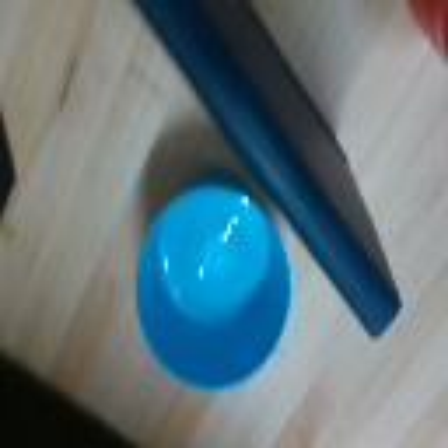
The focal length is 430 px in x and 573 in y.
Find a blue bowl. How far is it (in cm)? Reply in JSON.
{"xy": [215, 281], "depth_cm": 36.4}
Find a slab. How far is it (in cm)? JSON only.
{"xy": [281, 148], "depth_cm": 17.7}
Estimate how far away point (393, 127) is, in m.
0.337
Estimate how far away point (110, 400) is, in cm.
42.1
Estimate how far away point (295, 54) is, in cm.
32.5
